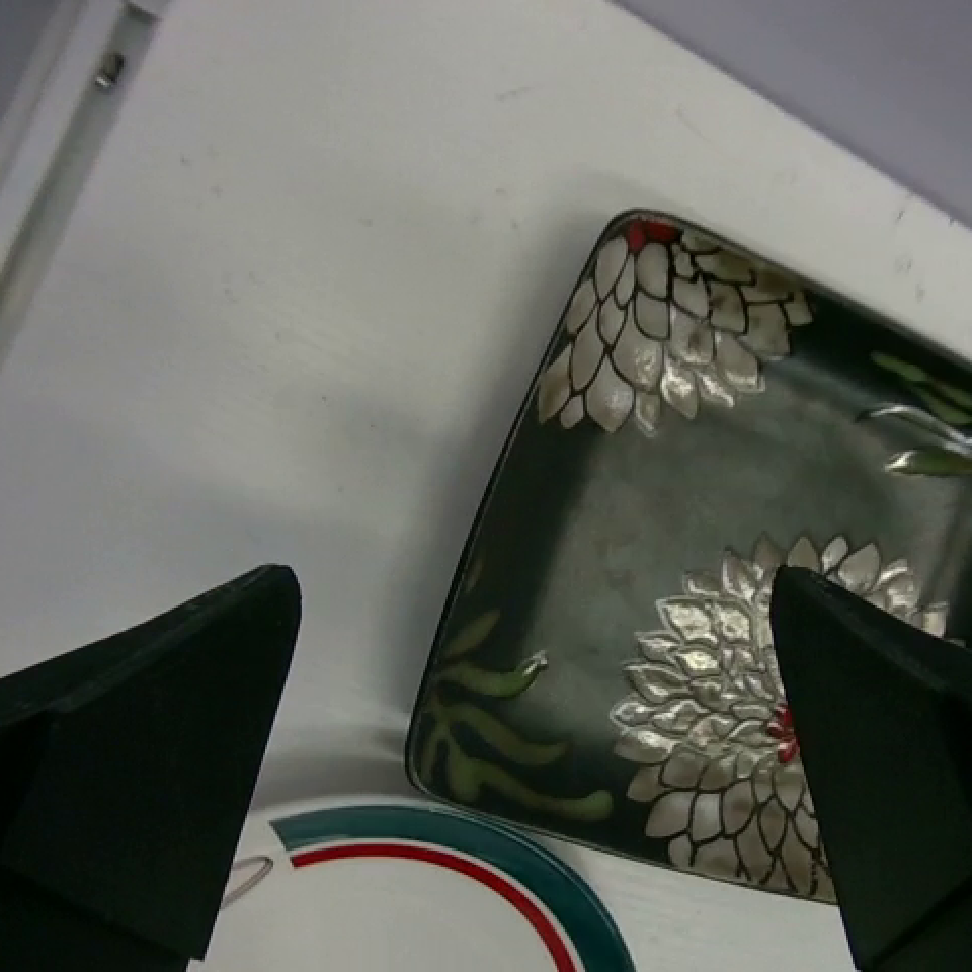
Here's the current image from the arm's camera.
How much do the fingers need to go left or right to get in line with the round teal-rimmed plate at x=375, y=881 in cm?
5.1 cm to the left
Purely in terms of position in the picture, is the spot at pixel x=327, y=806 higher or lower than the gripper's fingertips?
lower
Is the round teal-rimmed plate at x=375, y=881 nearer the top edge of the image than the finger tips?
no
